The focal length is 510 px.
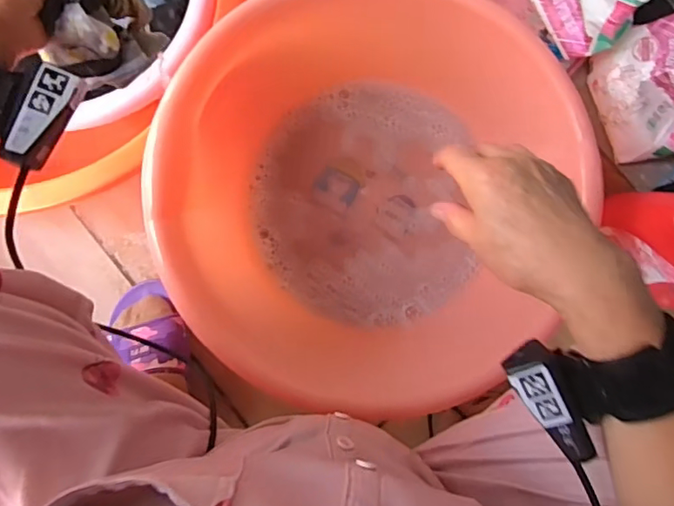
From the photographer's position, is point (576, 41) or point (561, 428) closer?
point (561, 428)

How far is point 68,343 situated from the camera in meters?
0.40

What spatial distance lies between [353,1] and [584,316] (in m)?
0.48

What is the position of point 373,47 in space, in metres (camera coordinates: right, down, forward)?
(0.050, -0.273, 0.650)

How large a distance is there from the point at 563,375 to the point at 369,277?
0.44 metres

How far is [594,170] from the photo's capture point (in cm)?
53.1

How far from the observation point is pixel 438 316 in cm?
71.0

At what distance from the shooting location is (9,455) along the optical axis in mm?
361

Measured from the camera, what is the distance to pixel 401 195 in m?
0.71

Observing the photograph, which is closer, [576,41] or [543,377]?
[543,377]

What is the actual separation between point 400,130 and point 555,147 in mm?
223

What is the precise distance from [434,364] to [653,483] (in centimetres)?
44.0

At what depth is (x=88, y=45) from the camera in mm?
381

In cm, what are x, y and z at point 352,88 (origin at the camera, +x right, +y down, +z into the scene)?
(2.5, -23.9, 71.9)

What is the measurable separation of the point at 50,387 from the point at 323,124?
46.9 cm

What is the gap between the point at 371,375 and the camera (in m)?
0.72

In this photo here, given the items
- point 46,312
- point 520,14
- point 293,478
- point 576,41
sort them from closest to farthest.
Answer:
point 293,478, point 46,312, point 576,41, point 520,14

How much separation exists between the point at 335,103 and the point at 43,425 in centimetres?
51.1

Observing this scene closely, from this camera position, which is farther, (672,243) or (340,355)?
(340,355)

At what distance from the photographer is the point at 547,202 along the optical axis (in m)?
0.29

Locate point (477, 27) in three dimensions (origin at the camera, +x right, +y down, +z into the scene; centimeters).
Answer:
(16.8, -26.8, 56.6)

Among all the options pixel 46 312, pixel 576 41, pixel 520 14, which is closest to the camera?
pixel 46 312

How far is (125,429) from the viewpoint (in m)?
0.41
